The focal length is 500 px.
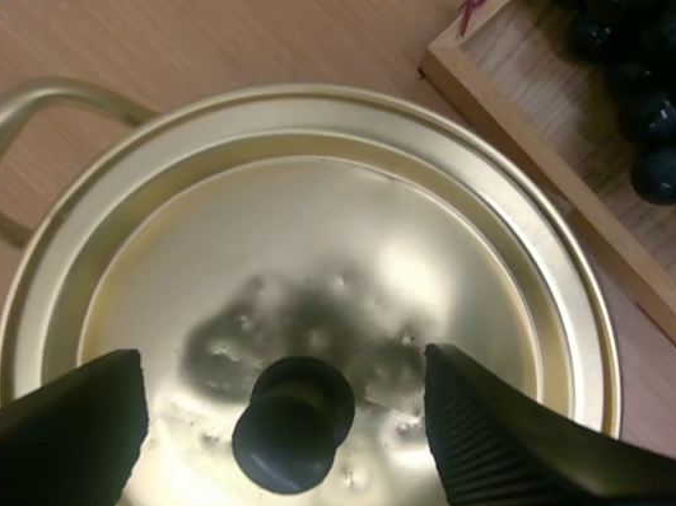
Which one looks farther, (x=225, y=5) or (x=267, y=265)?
(x=225, y=5)

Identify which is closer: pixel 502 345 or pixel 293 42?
pixel 502 345

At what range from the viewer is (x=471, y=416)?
0.088m

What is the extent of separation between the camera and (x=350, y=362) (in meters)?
0.132

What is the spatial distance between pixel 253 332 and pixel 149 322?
3.1 cm

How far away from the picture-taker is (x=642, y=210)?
0.617 feet

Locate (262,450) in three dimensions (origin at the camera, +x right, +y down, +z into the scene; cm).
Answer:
(-1.6, 4.3, 10.8)

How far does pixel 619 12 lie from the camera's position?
152 millimetres

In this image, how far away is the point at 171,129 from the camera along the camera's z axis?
5.14 inches

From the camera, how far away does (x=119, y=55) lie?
20.6cm

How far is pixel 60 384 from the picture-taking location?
92 millimetres

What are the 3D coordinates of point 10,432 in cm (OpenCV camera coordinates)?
(-4.8, 2.7, 7.2)

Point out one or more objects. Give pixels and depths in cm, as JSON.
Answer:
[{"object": "pot", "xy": [436, 273], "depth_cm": 13.4}, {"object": "black knob", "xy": [295, 422], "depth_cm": 10.8}]

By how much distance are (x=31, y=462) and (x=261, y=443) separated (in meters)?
0.045

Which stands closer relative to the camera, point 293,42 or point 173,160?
point 173,160

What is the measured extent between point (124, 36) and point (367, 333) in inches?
6.50

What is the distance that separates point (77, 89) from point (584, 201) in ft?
0.535

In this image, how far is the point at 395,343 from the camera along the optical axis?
0.132 metres
